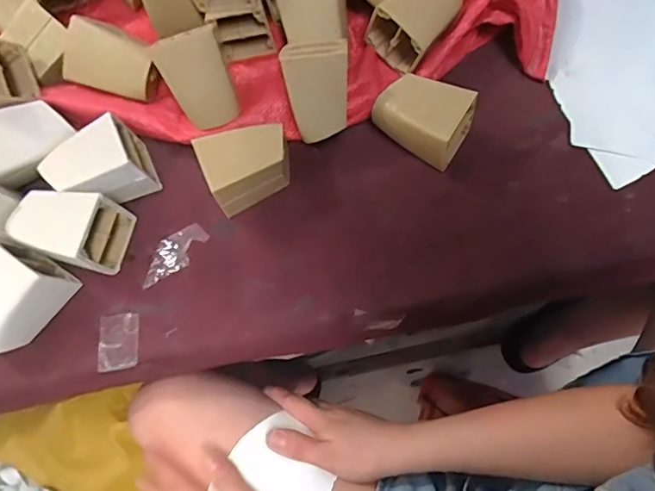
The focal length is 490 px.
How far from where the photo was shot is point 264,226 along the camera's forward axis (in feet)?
1.47

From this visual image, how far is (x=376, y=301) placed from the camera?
41.8 centimetres

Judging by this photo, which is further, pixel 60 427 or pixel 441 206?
pixel 60 427

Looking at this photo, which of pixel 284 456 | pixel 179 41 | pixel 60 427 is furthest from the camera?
pixel 60 427

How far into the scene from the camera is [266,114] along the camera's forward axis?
45.4cm

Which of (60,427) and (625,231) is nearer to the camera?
(625,231)

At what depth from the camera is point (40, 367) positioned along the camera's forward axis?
438mm

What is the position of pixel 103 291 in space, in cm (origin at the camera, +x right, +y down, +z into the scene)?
(-19.2, 4.0, 44.2)

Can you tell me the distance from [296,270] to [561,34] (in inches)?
14.55

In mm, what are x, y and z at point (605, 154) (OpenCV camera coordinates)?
(249, -82, 426)

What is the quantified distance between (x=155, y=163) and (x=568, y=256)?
1.268 ft

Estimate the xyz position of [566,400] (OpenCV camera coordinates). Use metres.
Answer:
(0.181, 0.117, 0.362)

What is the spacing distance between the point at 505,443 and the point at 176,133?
38.1 cm

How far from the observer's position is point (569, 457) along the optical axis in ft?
1.15

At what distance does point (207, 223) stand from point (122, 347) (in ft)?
0.41

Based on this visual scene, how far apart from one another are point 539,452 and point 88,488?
87.8 cm

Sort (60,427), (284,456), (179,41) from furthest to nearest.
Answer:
(60,427)
(284,456)
(179,41)

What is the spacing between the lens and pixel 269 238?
44.4 cm

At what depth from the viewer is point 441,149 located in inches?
16.15

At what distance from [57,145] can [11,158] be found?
3.6 centimetres

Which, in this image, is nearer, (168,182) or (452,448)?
(452,448)

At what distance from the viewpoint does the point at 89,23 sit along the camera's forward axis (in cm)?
44.0

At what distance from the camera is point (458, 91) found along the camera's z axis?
0.40 m
